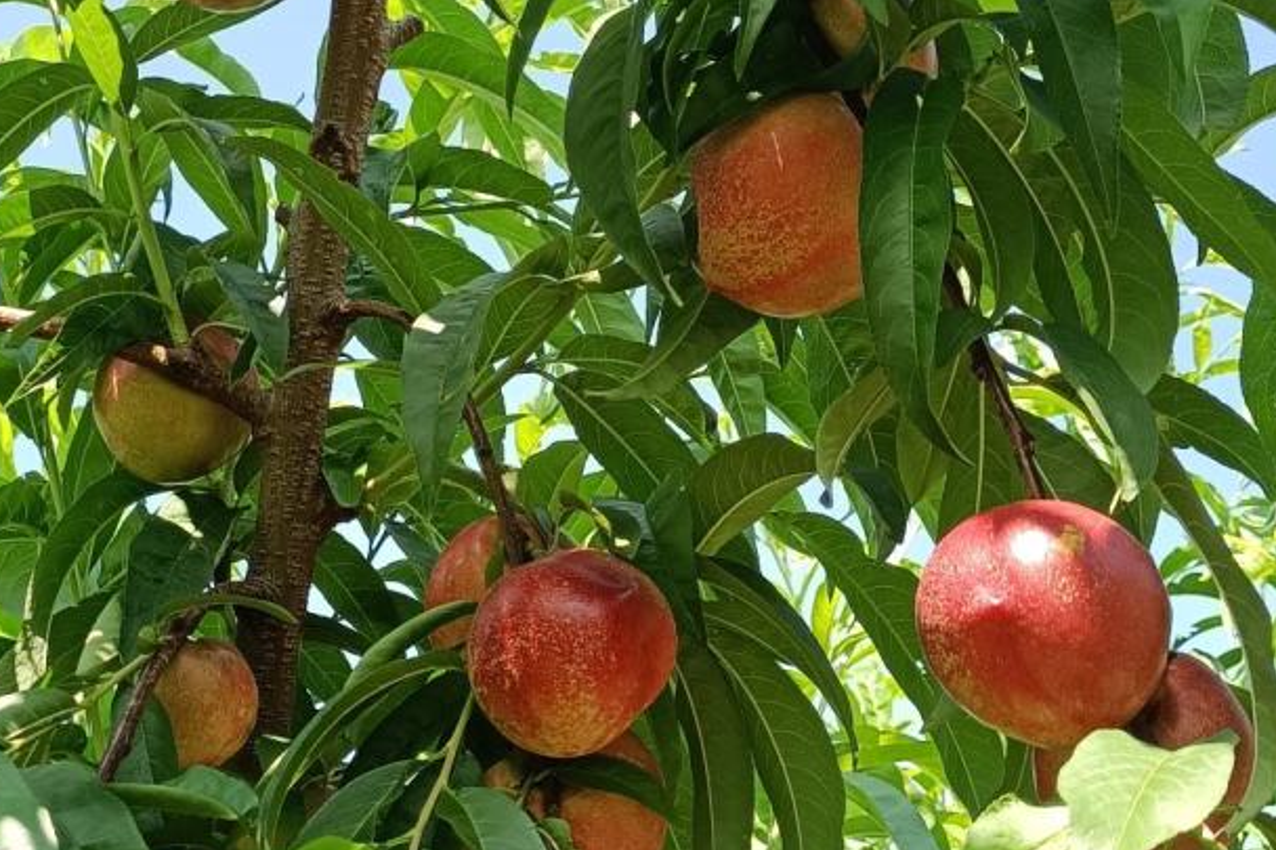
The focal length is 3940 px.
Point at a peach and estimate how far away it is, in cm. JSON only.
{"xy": [1044, 620], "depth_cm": 100.0}
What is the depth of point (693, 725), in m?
1.23
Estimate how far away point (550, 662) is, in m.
1.08
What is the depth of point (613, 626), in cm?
108.6
